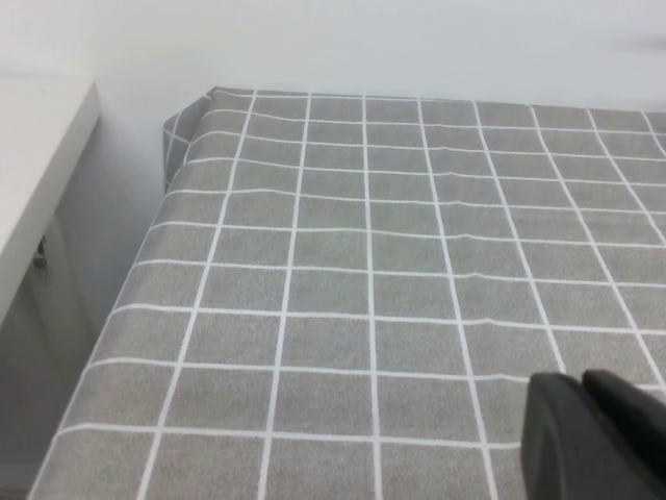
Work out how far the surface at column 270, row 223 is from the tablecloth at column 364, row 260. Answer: I get 0.068 m.
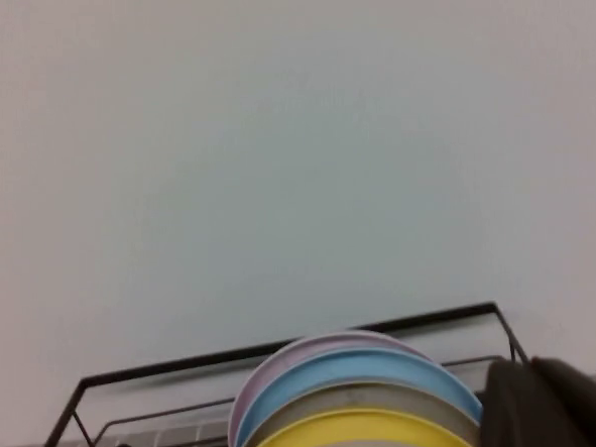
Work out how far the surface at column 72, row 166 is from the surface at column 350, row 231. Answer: I get 0.253 m.
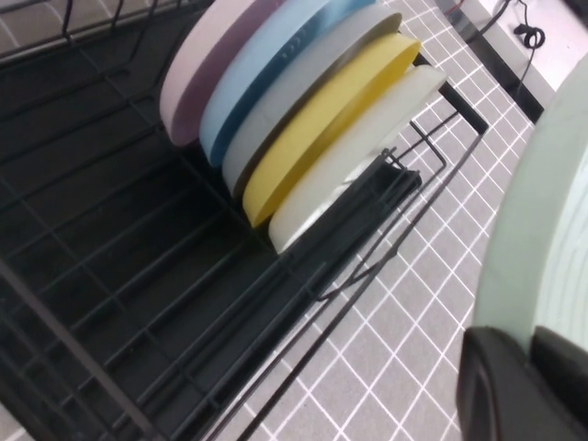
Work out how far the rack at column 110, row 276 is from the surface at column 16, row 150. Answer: I get 0.113 m.
